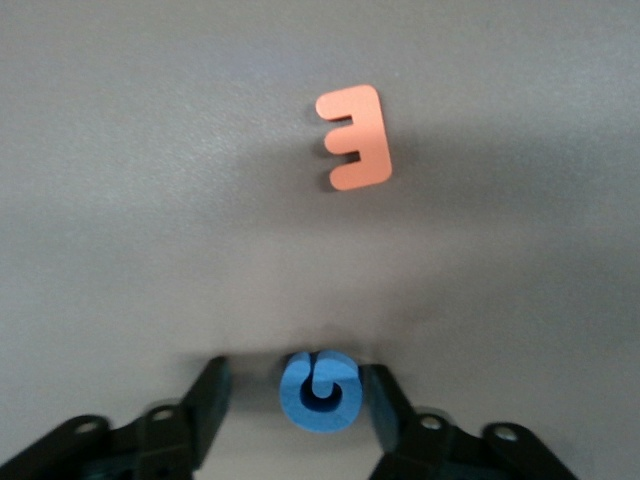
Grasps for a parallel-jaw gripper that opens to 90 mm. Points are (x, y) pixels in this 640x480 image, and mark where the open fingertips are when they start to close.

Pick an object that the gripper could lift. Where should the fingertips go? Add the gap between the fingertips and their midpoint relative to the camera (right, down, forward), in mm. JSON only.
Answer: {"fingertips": [[294, 153], [417, 123]], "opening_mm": 42, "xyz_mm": [11, -36, 132]}

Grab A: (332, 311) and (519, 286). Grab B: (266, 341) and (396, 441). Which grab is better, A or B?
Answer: B

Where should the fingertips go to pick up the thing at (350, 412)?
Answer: [[229, 398], [437, 387]]

